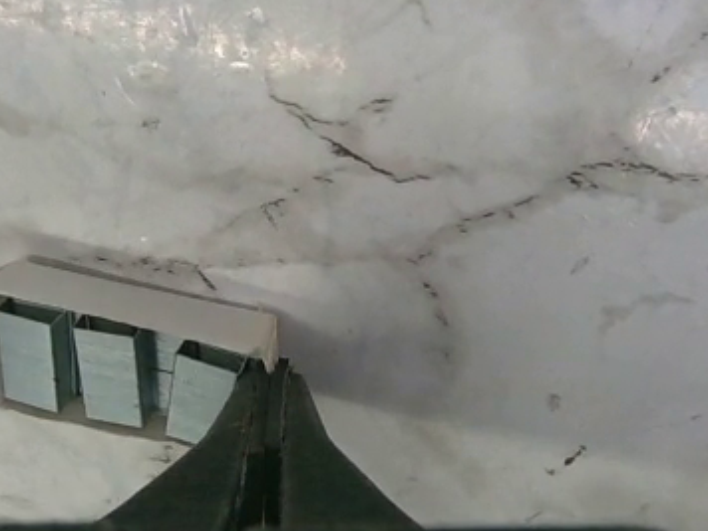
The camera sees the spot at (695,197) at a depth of 12.2 centimeters.
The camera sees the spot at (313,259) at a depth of 14.0 centimeters.
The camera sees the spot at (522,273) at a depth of 13.4 centimeters.
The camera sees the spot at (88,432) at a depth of 17.5 centimeters.
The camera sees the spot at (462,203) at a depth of 13.0 centimeters.
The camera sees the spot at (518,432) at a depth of 15.1 centimeters.
